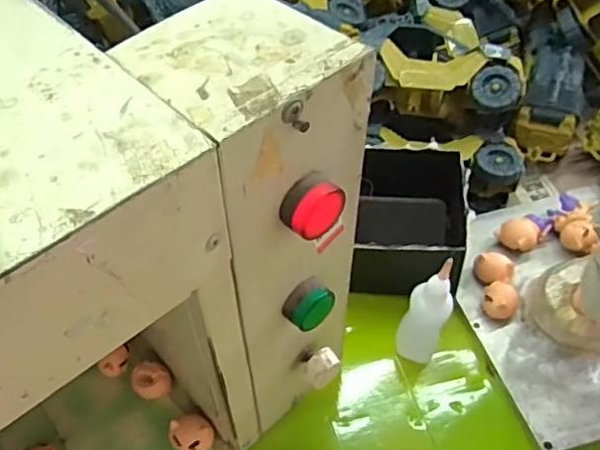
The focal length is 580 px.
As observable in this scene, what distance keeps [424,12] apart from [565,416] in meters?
0.391

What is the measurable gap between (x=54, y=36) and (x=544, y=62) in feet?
1.507

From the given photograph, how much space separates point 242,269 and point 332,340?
15.2 cm

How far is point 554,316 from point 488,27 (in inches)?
13.07

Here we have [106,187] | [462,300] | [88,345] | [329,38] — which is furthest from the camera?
[462,300]

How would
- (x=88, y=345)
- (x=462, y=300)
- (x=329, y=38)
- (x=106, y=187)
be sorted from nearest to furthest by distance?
(x=106, y=187) < (x=88, y=345) < (x=329, y=38) < (x=462, y=300)

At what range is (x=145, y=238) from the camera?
0.667 feet

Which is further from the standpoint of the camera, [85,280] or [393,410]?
[393,410]

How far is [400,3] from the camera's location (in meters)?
0.602

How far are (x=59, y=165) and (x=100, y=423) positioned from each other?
277mm

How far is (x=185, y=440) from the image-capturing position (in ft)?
1.257

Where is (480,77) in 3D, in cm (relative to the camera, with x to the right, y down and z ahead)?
(15.3, -12.7, 51.5)

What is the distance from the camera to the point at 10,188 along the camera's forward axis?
18.9 cm

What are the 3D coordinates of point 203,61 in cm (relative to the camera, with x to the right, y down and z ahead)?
(-4.1, -6.8, 23.6)

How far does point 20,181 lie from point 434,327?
32.5cm

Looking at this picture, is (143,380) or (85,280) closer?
(85,280)

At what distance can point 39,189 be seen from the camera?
0.189 m

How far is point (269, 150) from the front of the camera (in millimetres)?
229

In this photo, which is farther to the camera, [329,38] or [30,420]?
[30,420]

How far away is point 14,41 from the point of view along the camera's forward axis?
0.247 m

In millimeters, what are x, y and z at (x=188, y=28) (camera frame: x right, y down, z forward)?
(-50, -87, 251)

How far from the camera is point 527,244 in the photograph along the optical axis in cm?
50.0

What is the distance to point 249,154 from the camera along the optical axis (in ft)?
0.724
